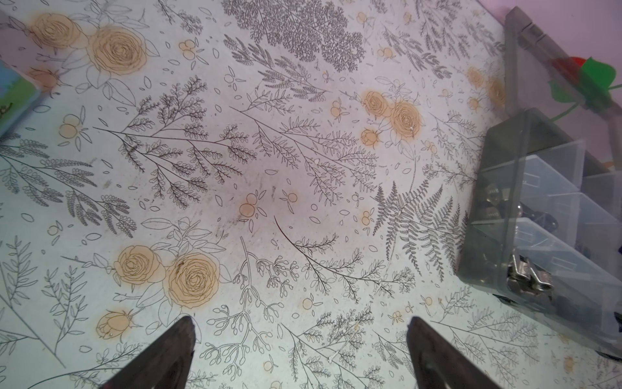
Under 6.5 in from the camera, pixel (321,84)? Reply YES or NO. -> NO
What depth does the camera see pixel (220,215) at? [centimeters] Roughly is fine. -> 18
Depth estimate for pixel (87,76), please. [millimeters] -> 169
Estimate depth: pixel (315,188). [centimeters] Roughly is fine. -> 21
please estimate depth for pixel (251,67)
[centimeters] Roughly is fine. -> 21
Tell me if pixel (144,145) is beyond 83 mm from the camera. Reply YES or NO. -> YES
